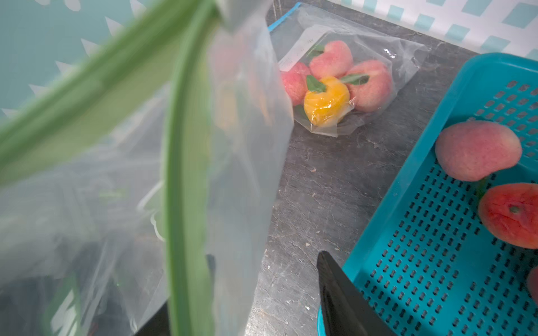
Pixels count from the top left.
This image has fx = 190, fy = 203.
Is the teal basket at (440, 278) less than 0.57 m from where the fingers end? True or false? true
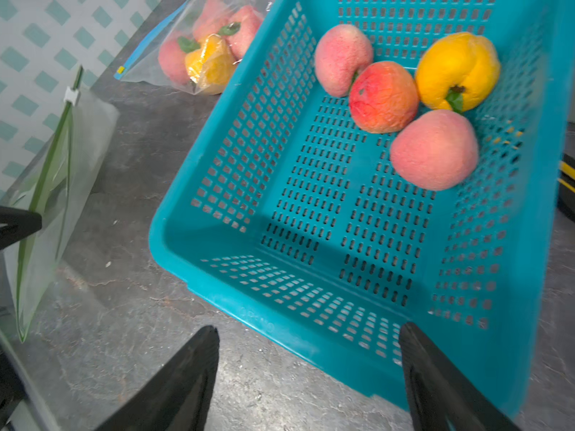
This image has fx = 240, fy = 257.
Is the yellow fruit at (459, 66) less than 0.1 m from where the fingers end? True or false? false
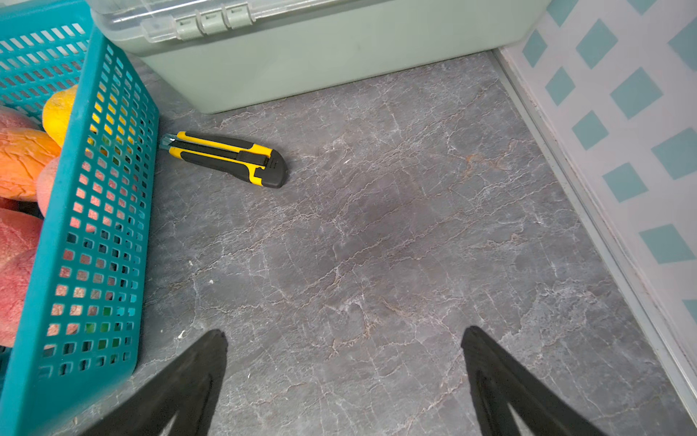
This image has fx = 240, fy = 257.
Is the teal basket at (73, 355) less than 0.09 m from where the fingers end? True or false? false
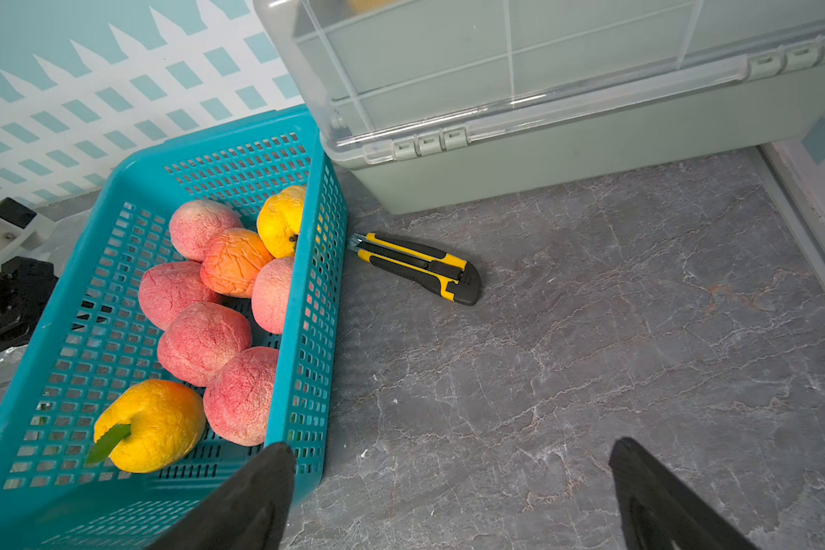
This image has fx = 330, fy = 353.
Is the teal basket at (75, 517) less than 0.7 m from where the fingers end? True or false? true
